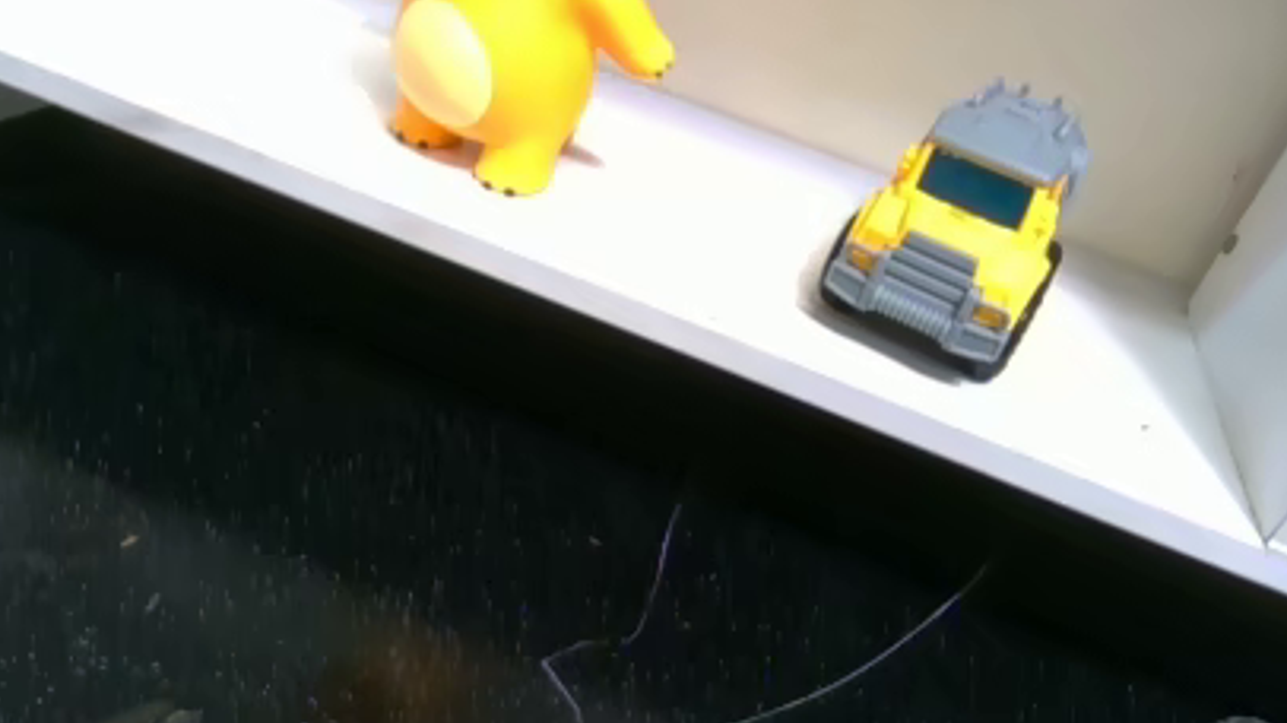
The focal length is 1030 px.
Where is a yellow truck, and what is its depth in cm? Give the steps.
Location: (965, 214)
Edges: (893, 174), (1058, 263)
Span in pixels = sqrt((1058 - 893)^2 + (263 - 174)^2) = 187 px
True span ≈ 5.4 cm
Depth = focal length * true span / span in pixels = 1030 * 5.4 / 187 = 29.7 cm
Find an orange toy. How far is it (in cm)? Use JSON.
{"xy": [505, 39], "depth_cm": 30.6}
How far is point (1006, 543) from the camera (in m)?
0.41
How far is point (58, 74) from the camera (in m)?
0.33
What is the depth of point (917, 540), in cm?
40.2
